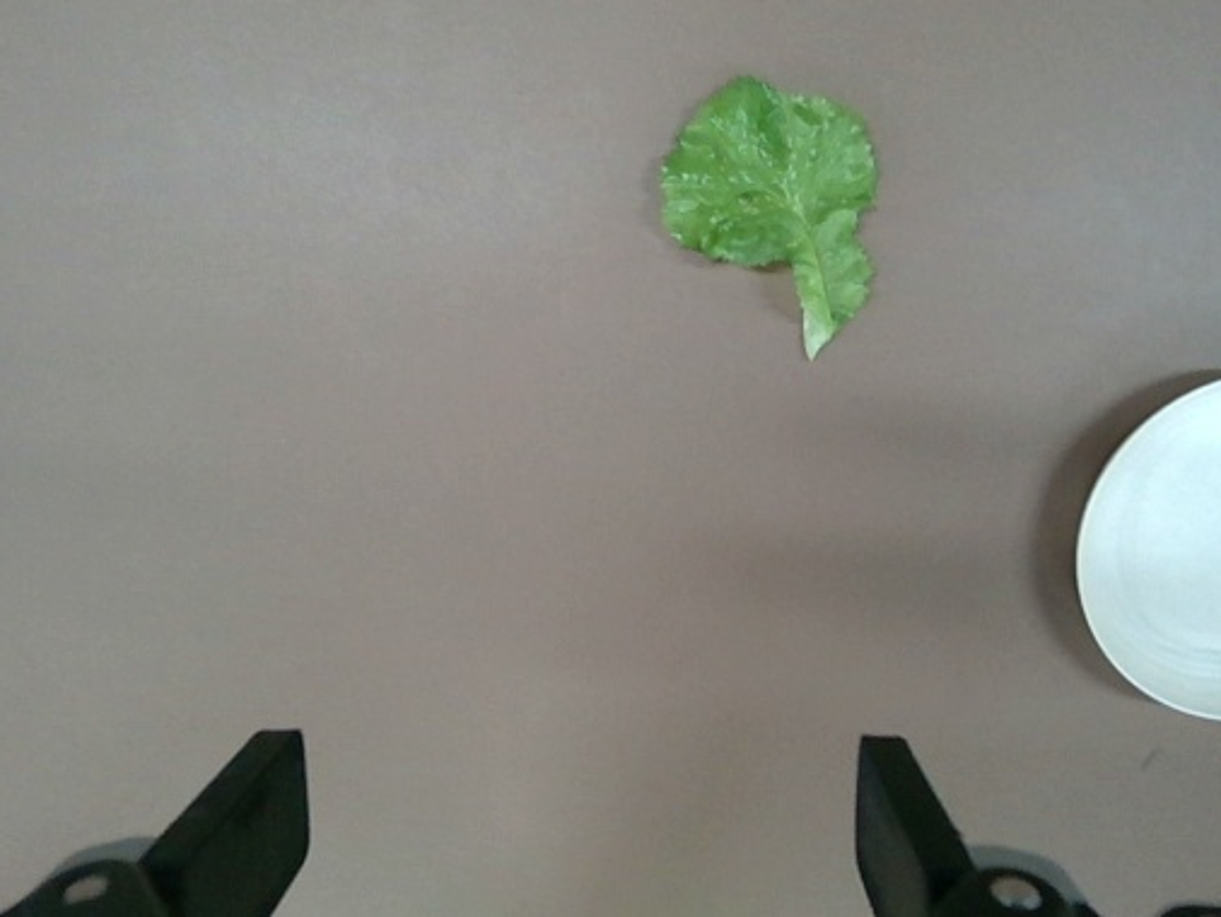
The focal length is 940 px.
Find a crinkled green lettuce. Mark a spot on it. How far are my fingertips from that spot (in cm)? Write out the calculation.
Where the fingertips would meet: pixel (581, 788), depth ≈ 16.4 cm
Crinkled green lettuce: pixel (768, 182), depth ≈ 56.9 cm
Forward = object depth - fingertip depth = 56.9 - 16.4 = 40.5 cm
Right of the fingertips ≈ 8.9 cm
Down from the fingertips ≈ -21.6 cm
Straight-line distance = sqrt(forward^2 + right^2 + down^2) = sqrt(40.5^2 + 8.9^2 + (-21.6)^2) = 46.8 cm
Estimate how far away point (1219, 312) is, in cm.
57.8
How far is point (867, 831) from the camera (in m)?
0.14
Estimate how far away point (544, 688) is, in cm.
63.3
